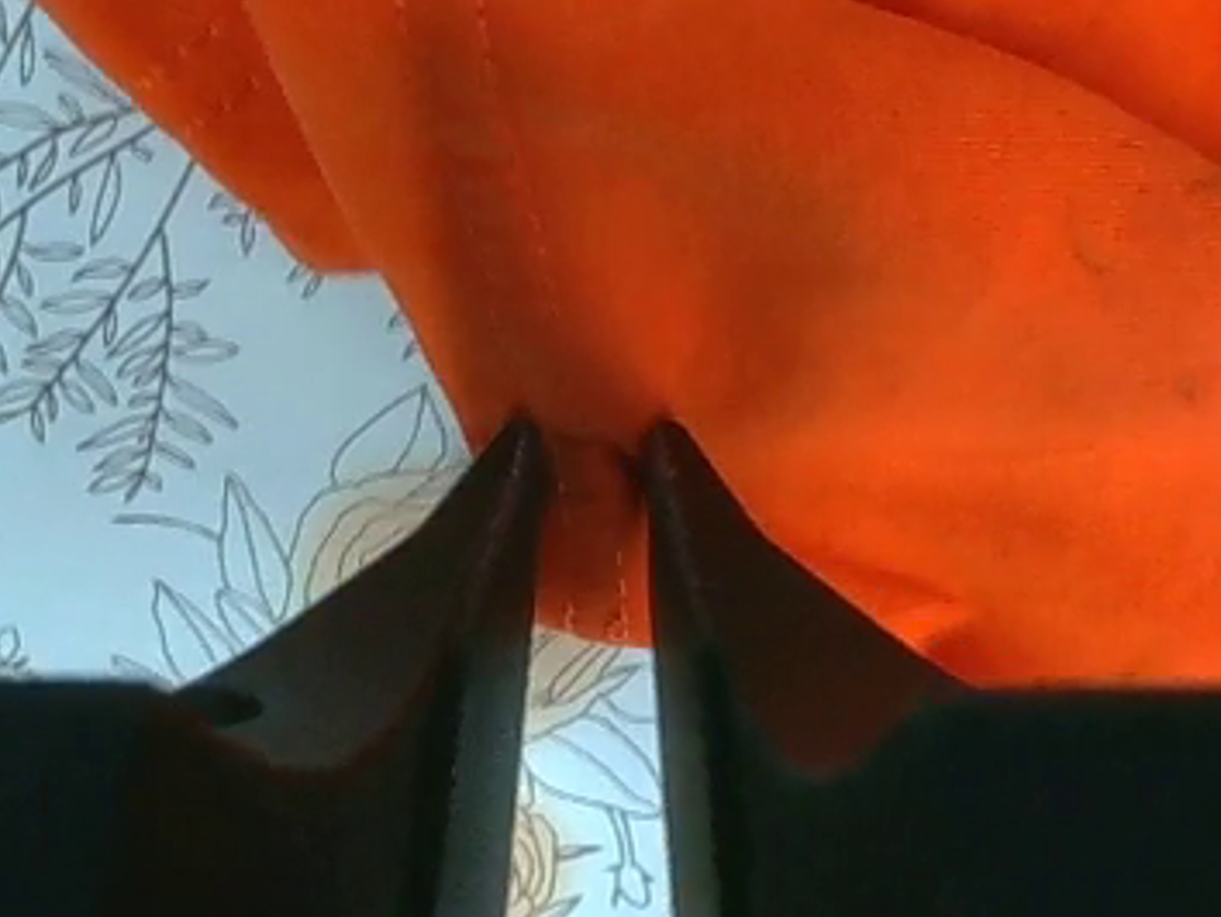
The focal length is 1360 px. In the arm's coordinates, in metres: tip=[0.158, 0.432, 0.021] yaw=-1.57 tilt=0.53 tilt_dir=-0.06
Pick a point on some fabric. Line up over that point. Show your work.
Fabric: at (1108, 122)
Going straight down, the gripper lands at: (588, 451)
Gap right in the picture: about 0.047 m
Gap up in the picture: about 0.040 m
Picture right, in the arm's axes = (cos(yaw), sin(yaw)) = (cos(-1.57), sin(-1.57)) = (0.001, -1.000)
Picture up, in the arm's axes = (-sin(yaw), cos(yaw)) = (1.000, 0.001)
Move = gap right * picture right + gap up * picture up = 0.047 * (0.001, -1.000) + 0.040 * (1.000, 0.001) = (0.040, -0.047) m
New position = tip + move = (0.158, 0.432) + (0.040, -0.047) = (0.198, 0.385) m
Length of the move = sqrt(0.040^2 + (-0.047)^2) = 0.062 m
Lined up to begin with (within 0.02 m)? 0.062 >= 0.02, so no
